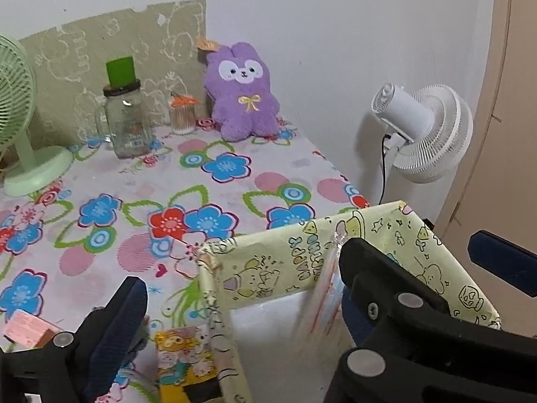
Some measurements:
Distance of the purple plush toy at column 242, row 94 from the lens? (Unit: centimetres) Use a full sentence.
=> From the lens, the purple plush toy at column 242, row 94 is about 53.2cm away.
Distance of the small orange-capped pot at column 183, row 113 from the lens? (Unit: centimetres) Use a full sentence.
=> From the lens, the small orange-capped pot at column 183, row 113 is about 56.7cm away.
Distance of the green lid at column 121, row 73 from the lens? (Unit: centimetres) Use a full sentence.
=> From the lens, the green lid at column 121, row 73 is about 44.0cm away.
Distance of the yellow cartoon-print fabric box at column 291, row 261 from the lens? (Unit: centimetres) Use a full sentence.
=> From the lens, the yellow cartoon-print fabric box at column 291, row 261 is about 23.7cm away.
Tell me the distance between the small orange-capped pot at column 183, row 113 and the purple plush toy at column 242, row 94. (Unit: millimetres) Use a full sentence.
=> The Euclidean distance from the small orange-capped pot at column 183, row 113 to the purple plush toy at column 242, row 94 measures 128mm.
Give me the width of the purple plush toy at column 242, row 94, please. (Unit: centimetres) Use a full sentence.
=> The estimated width of the purple plush toy at column 242, row 94 is 11.9cm.
